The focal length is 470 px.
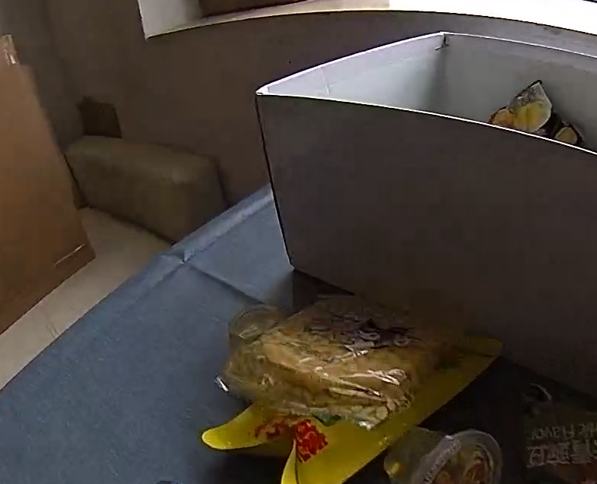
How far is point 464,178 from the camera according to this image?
18.3 centimetres

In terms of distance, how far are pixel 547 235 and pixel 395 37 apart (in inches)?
14.95

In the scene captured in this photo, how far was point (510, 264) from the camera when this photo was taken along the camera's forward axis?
18.7 cm

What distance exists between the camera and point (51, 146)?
0.802m

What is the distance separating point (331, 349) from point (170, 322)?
0.469 feet

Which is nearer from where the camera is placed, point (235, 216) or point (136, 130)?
point (235, 216)

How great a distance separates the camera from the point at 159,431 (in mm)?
220

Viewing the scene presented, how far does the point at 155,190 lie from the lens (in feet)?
2.864

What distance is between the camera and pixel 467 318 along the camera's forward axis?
222mm

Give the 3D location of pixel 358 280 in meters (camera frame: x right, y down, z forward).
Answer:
(0.035, 0.023, 0.271)

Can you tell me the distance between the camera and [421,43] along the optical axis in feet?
1.120

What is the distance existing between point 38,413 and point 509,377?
27.7 cm

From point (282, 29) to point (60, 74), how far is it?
91.0 centimetres

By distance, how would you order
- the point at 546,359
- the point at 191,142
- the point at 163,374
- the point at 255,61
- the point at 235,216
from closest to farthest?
the point at 546,359, the point at 163,374, the point at 235,216, the point at 255,61, the point at 191,142

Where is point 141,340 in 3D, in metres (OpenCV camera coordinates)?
(-0.102, 0.058, 0.282)

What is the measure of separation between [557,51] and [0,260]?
887mm

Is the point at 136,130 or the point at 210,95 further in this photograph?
the point at 136,130

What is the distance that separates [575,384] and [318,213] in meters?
0.164

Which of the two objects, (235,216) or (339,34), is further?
(339,34)

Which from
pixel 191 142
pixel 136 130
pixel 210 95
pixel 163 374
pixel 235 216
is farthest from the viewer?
pixel 136 130

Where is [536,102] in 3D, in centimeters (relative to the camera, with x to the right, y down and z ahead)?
(16.8, -11.2, 30.6)

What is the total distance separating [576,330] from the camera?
17.5 cm

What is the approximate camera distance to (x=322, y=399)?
16.5 cm
